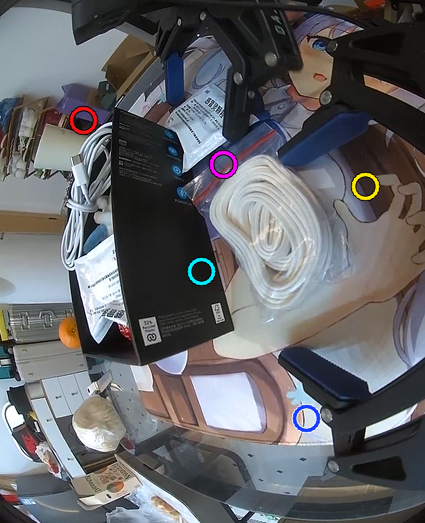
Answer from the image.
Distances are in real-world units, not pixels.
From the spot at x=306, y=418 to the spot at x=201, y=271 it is 12 cm.
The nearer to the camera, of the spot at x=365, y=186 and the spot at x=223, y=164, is the spot at x=365, y=186.
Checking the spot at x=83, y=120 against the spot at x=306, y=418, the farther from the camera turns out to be the spot at x=83, y=120.
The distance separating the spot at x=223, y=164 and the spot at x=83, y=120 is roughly 160 cm.
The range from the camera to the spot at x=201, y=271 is 14 cm.
